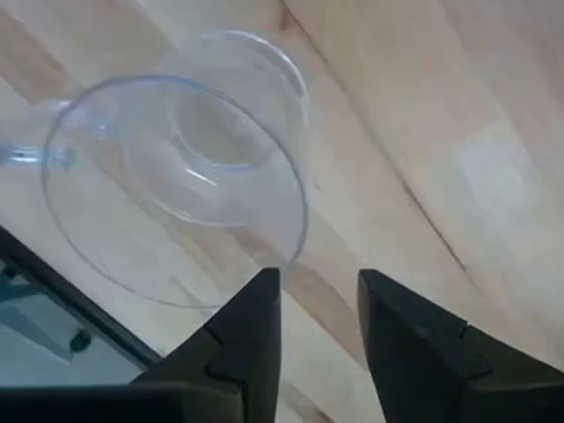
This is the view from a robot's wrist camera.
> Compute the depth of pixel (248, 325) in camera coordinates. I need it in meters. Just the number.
0.074
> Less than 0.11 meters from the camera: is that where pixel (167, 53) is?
No
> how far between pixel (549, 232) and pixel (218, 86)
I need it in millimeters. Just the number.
165
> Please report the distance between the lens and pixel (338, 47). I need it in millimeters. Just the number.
176
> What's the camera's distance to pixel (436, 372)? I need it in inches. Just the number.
2.7
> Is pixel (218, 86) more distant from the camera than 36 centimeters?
No
